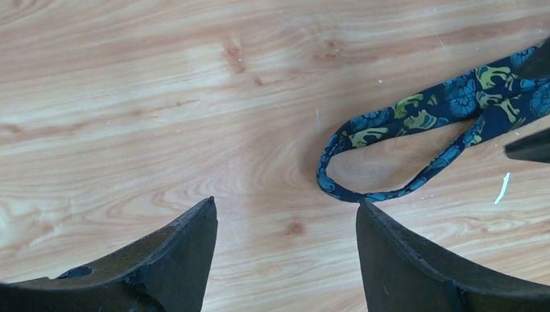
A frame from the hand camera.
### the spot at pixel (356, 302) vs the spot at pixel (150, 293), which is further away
the spot at pixel (356, 302)

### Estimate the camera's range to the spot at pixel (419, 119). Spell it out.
thirty-two centimetres

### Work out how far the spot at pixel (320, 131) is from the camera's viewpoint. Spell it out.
thirty-three centimetres

